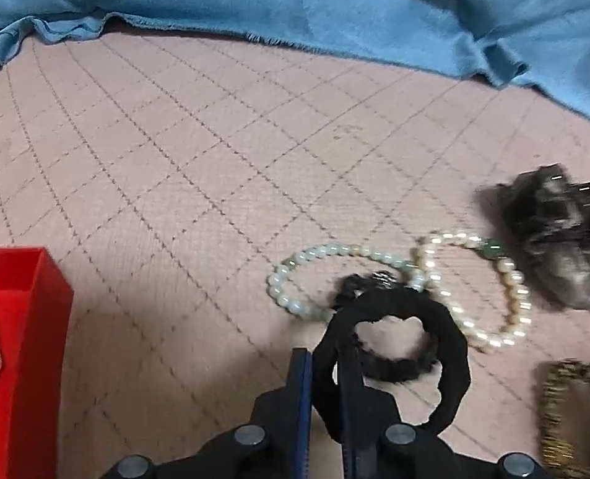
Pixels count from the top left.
Q: If you measured straight from the point at (257, 205) to the red tray seen at (39, 342) with a ruler, what would you get? Tell me briefly.
A: approx 4.8 inches
Q: Could you estimate how far the point at (101, 349) is from the camera? Tell me briefly.
A: I'd say 5.6 inches.
Q: What's the range from the camera to the red tray seen at (39, 342)? Tell me briefly.
A: I'd say 4.6 inches.
Q: Give me the depth of the point at (425, 135). Tell me briefly.
A: That's 9.7 inches.
Q: Which of the point at (338, 211) or the point at (239, 313) is the shorter distance from the camera? Tell me briefly.
A: Should be the point at (239, 313).
Q: Is the point at (257, 205) more than 20 inches from where the picture was taken? Return a boolean.
A: false
